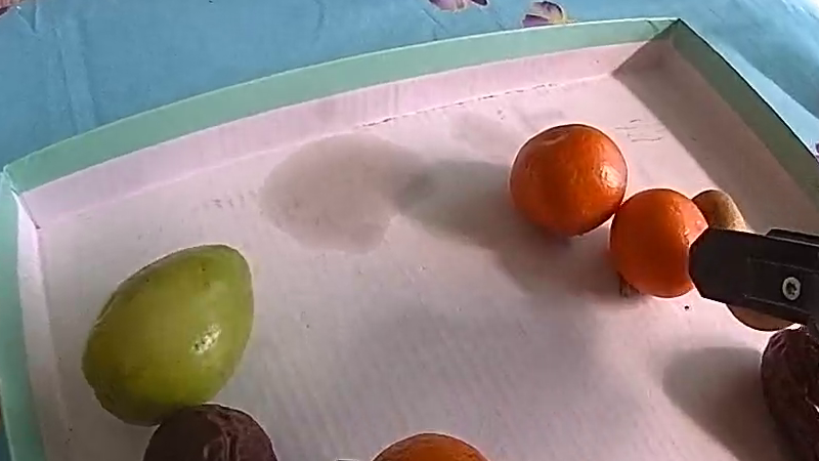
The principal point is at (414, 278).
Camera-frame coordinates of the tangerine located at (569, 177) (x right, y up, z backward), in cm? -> (4.3, 4.2, -18.7)
